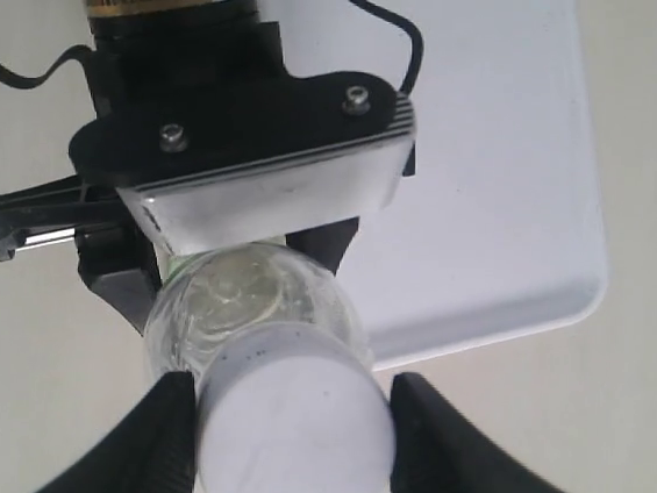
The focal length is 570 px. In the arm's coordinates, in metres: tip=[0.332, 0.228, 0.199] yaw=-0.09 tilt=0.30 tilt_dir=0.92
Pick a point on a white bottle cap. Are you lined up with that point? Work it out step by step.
White bottle cap: at (295, 481)
Going straight down, the gripper lands at: (224, 274)
Offset right in the image ≈ -0.004 m
Offset up in the image ≈ -0.005 m
Image right, in the arm's axes = (cos(yaw), sin(yaw)) = (cos(-0.09), sin(-0.09)) = (0.996, -0.090)
Image up, in the arm's axes = (-sin(yaw), cos(yaw)) = (0.090, 0.996)
Move = offset right × image right + offset up × image up = -0.004 × (0.996, -0.090) + (-0.005) × (0.090, 0.996) = (-0.004, -0.005) m
New position = tip + move = (0.332, 0.228) + (-0.004, -0.005) = (0.328, 0.223) m
Distance to move = √((-0.004)² + (-0.005)²) = 0.006 m
Lined up (within 0.02 m)? 0.006 < 0.02, so yes
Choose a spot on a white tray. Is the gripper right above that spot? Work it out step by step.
White tray: at (484, 252)
Going straight down, the gripper lands at: (224, 274)
Offset right in the image ≈ 0.165 m
Offset up in the image ≈ 0.013 m
Image right, in the arm's axes = (cos(yaw), sin(yaw)) = (cos(-0.09), sin(-0.09)) = (0.996, -0.090)
Image up, in the arm's axes = (-sin(yaw), cos(yaw)) = (0.090, 0.996)
Move = offset right × image right + offset up × image up = 0.165 × (0.996, -0.090) + 0.013 × (0.090, 0.996) = (0.166, -0.002) m
New position = tip + move = (0.332, 0.228) + (0.166, -0.002) = (0.498, 0.226) m
Distance to move = √(0.166² + (-0.002)²) = 0.166 m
Lined up (within 0.02 m)? 0.166 ≥ 0.02, so no
